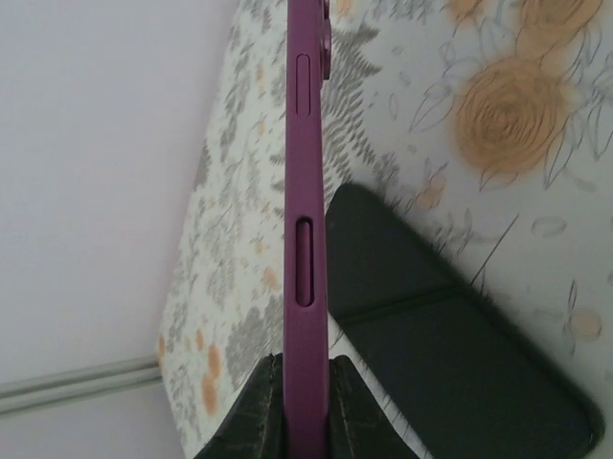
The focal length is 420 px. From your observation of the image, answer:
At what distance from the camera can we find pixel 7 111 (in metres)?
0.311

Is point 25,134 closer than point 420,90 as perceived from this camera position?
No

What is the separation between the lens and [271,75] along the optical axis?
0.292 meters

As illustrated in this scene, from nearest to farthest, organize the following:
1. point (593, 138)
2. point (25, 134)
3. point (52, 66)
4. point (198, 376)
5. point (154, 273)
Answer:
point (593, 138)
point (52, 66)
point (25, 134)
point (198, 376)
point (154, 273)

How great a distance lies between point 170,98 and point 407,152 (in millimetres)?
256

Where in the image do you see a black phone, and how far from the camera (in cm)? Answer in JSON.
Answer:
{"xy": [454, 362], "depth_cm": 16.9}

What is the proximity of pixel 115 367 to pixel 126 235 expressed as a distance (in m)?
0.232

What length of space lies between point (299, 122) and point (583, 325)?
118 millimetres

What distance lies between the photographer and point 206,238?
39.8 centimetres

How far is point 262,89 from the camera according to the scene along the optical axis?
0.993 feet

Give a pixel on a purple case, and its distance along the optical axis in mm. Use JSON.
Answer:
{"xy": [306, 191], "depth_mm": 79}

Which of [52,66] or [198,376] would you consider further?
[198,376]

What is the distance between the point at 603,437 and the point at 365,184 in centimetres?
13.9

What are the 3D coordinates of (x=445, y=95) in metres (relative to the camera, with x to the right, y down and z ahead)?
(0.059, -0.057, 0.176)

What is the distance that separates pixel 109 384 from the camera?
550 mm

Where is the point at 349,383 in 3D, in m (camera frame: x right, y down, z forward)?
(0.008, 0.028, 0.074)

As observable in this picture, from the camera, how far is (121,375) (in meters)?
0.562

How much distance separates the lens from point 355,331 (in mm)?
217

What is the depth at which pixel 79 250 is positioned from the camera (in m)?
0.422
